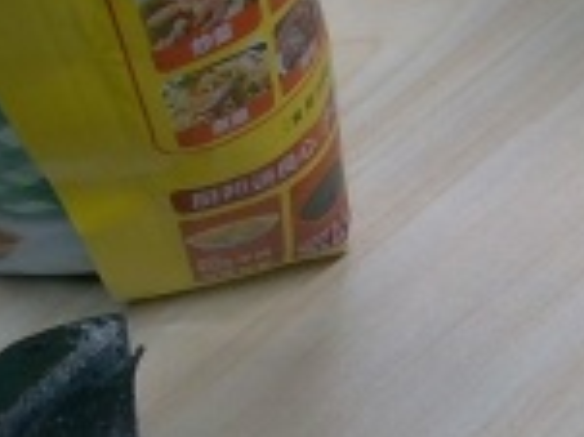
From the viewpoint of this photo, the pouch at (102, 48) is ten centimetres away.
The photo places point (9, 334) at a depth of seventeen centimetres.
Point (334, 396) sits fifteen centimetres from the camera.
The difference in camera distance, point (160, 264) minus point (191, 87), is four centimetres.
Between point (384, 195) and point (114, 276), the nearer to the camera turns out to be point (114, 276).
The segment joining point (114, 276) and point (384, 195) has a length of seven centimetres.
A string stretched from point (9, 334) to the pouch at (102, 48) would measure eight centimetres.
